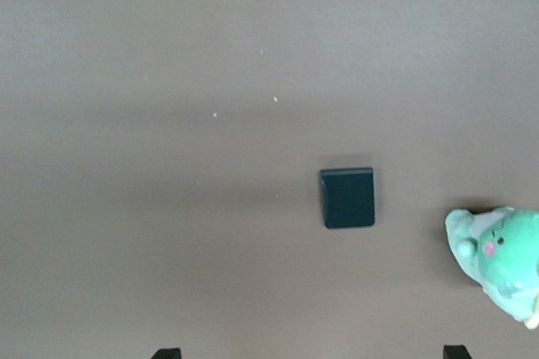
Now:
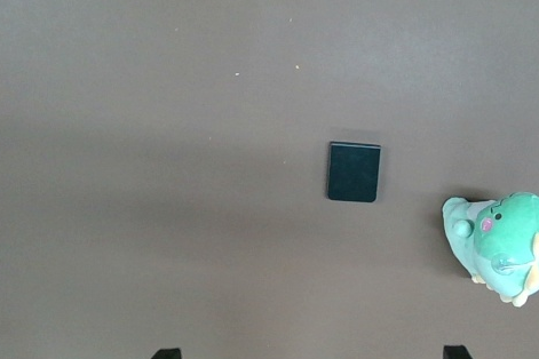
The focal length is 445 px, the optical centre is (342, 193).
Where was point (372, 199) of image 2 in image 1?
[371, 223]
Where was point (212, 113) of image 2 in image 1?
[196, 157]
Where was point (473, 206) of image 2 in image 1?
[476, 221]
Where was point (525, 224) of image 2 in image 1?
[529, 248]
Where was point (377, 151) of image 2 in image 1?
[369, 175]
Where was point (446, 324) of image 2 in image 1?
[463, 333]
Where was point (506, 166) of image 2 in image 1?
[507, 171]
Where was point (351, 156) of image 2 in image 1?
[344, 183]
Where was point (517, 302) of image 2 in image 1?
[530, 324]
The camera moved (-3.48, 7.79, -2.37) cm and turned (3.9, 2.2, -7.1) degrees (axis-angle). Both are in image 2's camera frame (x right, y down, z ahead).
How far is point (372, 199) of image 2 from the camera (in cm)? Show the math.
Same point in image 1: (371, 223)
Lens distortion: small
With the camera's turn undone = (371, 223) rotated by (-3.9, -2.2, 7.1) degrees = (348, 256)
Parallax in y = 256 − 199 = 57 px
Pixels from centre = 256 − 193 = 63 px
Depth = (focal length × move down − pixels from centre × move ahead) ÷ parallax = (445 × 7.79 − 63 × (-2.37)) ÷ 57 = (3466.55 − (-149.31)) ÷ 57 = 3615.86 ÷ 57 = 63.4 cm
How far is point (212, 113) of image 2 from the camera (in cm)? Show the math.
Same point in image 1: (196, 157)
Lens distortion: small
With the camera's turn undone = (196, 157) rotated by (-3.9, -2.2, 7.1) degrees = (181, 168)
Parallax in y = 168 − 113 = 55 px
Pixels from centre = 168 − 193 = -25 px
Depth = (focal length × move down − pixels from centre × move ahead) ÷ parallax = (445 × 7.79 − (-25) × (-2.37)) ÷ 55 = (3466.55 − 59.25) ÷ 55 = 3407.3 ÷ 55 = 62.0 cm
